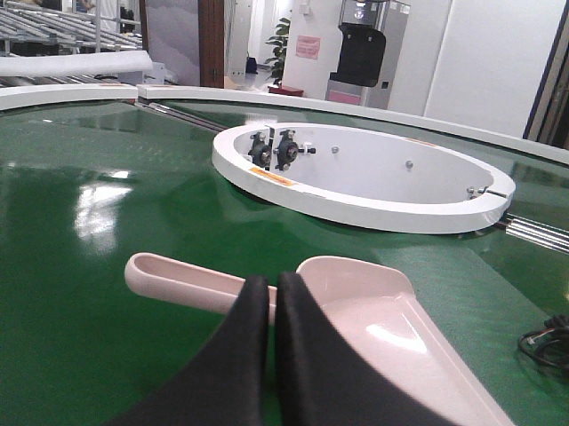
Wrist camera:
Q1. Kindly provide the distance between the surface at column 476, row 137 and the dustpan at column 373, row 306.
A1. About 1287 mm

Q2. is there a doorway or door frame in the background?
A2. yes, there is

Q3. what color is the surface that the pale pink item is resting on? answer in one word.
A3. green

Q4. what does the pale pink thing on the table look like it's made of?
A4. it looks like it's made of smooth plastic.

